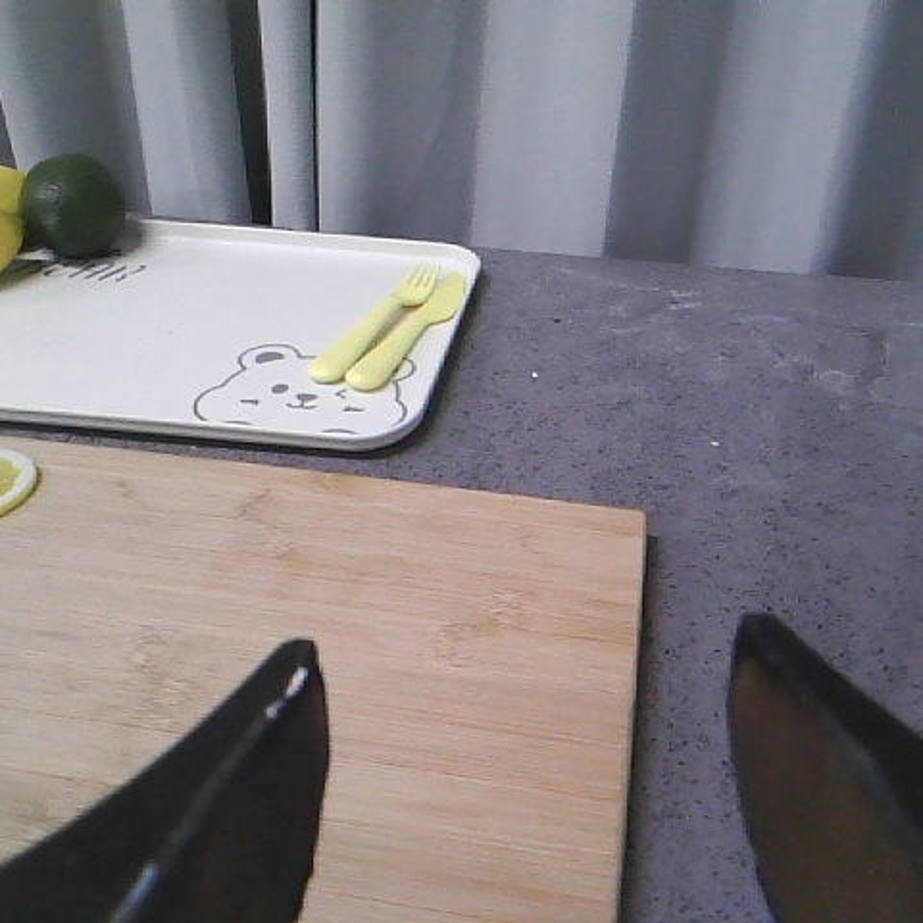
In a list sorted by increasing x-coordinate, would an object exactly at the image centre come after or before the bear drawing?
after
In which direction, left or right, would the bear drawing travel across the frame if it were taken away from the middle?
left
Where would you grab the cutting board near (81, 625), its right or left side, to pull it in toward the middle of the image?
right
